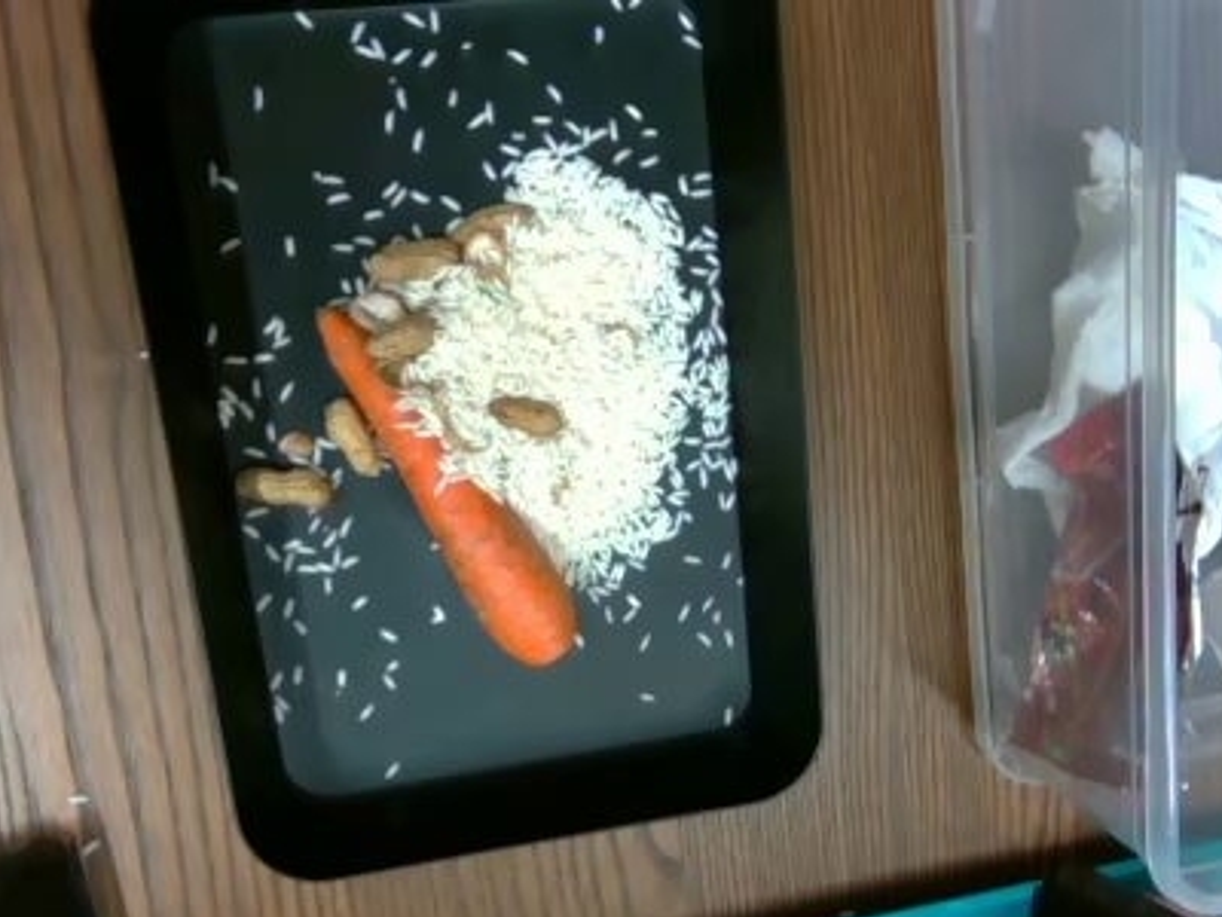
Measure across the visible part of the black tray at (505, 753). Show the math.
Actual size ≈ 20.4 cm
Edges: (169, 442), (797, 400)
Size in the image = √((797 - 169)² + (442 - 400)²) = 629 px
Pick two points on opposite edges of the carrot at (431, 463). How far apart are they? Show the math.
Actual size ≈ 12.8 cm
Edges: (328, 309), (558, 655)
Size in the image = √((558 - 328)² + (655 - 309)²) = 415 px
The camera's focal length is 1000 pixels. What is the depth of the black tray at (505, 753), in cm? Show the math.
Distance = focal length × actual size / size in the image = 1000 × 20.4 / 629 = 32.4 cm
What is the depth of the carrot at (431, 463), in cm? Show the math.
Distance = focal length × actual size / size in the image = 1000 × 12.8 / 415 = 30.8 cm
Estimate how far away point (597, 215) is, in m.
0.313
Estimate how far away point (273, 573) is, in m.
0.319
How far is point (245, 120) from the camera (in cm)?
29.4
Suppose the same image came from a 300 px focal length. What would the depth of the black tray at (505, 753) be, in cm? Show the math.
Distance = focal length × actual size / size in the image = 300 × 20.4 / 629 = 9.7 cm
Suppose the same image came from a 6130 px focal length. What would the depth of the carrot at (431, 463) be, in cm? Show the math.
Distance = focal length × actual size / size in the image = 6130 × 12.8 / 415 = 189.1 cm
